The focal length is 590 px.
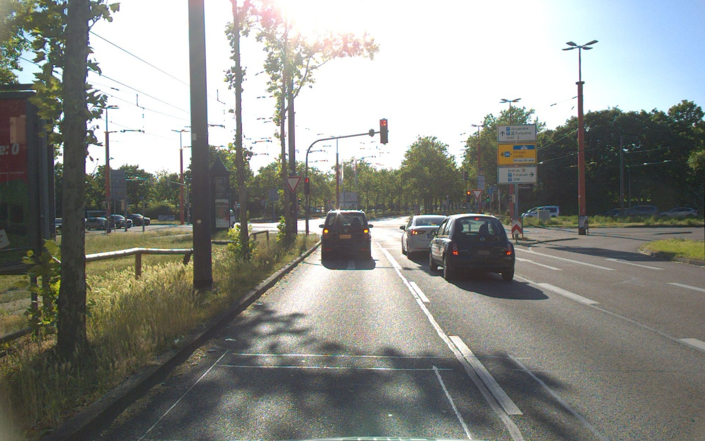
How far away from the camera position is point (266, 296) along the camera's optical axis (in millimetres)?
10971

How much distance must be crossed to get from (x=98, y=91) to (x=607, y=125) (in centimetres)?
7998

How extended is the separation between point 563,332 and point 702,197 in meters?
78.0

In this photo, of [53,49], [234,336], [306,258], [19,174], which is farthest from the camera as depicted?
[306,258]

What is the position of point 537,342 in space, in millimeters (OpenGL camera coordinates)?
(2184, -1451, -7215)

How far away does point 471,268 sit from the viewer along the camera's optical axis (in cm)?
1376

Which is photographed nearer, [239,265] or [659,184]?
[239,265]

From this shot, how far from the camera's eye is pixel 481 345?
694cm

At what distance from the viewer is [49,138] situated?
5.43 m

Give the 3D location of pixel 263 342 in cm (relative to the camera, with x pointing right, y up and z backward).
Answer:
(-114, -143, -709)

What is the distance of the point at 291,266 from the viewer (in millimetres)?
16145

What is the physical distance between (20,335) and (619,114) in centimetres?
8200

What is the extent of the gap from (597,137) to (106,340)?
80.0m

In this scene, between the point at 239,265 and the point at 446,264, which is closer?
the point at 239,265

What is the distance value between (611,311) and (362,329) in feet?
14.3

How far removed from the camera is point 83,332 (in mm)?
5618

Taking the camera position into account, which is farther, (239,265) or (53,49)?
(239,265)

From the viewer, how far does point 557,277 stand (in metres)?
14.4

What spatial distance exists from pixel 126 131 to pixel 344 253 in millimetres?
14031

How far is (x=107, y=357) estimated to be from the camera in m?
5.40

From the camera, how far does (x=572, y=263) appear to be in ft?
60.2

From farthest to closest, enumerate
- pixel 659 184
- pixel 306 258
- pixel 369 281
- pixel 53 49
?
pixel 659 184, pixel 306 258, pixel 369 281, pixel 53 49

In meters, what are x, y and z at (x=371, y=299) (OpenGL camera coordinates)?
(0.24, -1.42, -10.70)
